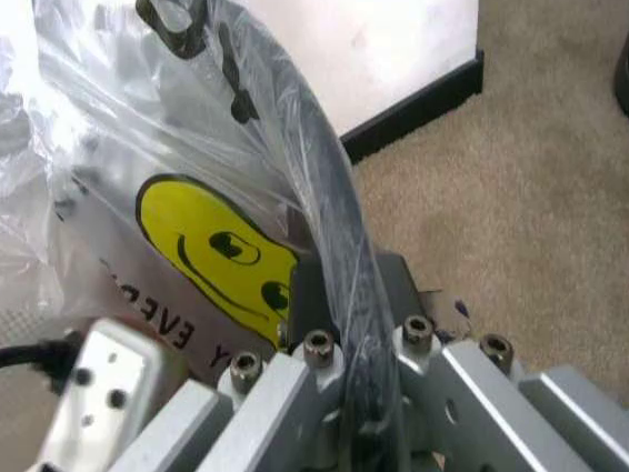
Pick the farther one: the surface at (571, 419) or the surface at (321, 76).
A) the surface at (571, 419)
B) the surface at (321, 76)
B) the surface at (321, 76)

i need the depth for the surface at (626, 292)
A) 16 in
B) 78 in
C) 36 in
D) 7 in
A) 16 in

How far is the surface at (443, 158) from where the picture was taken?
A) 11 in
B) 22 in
B) 22 in

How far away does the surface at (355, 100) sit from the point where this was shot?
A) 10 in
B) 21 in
B) 21 in

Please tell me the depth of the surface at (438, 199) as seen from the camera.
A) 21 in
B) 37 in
A) 21 in

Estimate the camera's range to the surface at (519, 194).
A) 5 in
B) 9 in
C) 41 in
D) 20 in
D) 20 in

